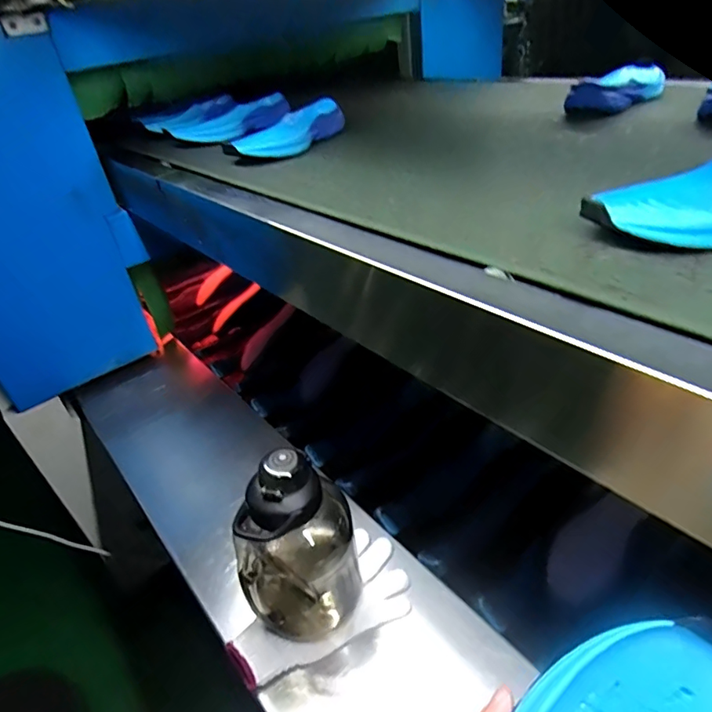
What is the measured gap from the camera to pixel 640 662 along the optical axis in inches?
9.46

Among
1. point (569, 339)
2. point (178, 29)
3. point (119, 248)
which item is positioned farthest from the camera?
point (119, 248)

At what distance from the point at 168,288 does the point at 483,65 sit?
96.7 centimetres

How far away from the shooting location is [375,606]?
0.592 meters

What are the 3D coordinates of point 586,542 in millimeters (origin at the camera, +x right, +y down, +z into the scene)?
(297, 241, 655)

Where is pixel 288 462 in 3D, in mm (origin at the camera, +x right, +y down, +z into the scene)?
(-66, 105, 501)

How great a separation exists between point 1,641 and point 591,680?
4.798 feet

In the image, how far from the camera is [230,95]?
3.384 feet

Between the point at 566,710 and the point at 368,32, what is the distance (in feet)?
4.236

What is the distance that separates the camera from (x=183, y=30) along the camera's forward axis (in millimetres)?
807

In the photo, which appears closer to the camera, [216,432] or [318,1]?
[216,432]

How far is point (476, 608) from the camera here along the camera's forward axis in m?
0.614

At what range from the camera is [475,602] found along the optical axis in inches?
24.44

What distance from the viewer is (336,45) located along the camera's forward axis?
113.3 centimetres

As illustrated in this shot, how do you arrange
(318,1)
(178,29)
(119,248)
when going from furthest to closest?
(318,1) → (119,248) → (178,29)

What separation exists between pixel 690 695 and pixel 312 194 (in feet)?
1.816

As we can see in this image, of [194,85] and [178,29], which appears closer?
[178,29]

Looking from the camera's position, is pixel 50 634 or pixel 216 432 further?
pixel 50 634

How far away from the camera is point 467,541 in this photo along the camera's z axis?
700mm

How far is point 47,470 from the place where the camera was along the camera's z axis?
96.7 centimetres

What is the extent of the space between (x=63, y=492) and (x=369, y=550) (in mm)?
702

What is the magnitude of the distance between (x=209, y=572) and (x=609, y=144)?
2.408 ft

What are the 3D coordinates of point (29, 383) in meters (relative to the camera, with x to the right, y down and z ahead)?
(-0.657, 0.056, 1.021)
